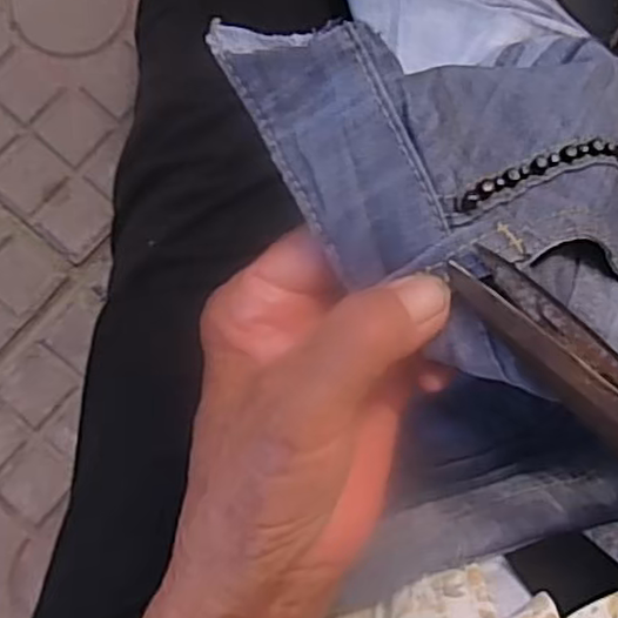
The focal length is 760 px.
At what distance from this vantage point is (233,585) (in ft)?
0.728

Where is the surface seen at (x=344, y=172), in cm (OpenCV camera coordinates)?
(1.1, -3.8, 20.9)

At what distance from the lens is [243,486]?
21.1cm

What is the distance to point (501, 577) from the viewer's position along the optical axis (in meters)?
0.279

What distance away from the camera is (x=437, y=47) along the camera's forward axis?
40.2cm

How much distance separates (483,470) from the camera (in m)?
0.312

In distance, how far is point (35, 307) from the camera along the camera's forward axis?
2.063 ft

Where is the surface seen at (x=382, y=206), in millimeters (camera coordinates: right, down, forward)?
(22, -29, 208)

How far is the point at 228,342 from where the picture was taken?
0.231 m

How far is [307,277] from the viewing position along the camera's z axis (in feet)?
0.751

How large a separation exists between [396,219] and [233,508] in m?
0.088

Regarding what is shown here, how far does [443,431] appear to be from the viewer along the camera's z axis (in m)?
0.323

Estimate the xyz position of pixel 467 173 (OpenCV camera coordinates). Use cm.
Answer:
(4.7, -4.0, 21.5)
